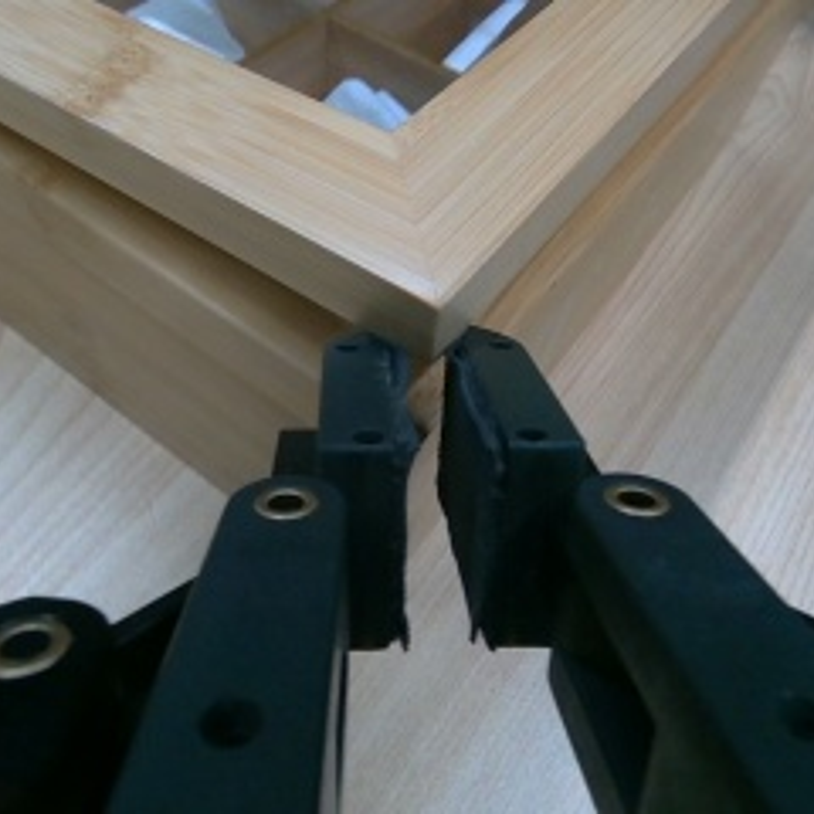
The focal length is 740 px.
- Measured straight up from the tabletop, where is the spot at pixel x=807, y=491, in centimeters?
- 0.0 cm.
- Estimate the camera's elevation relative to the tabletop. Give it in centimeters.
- 16.4 cm.
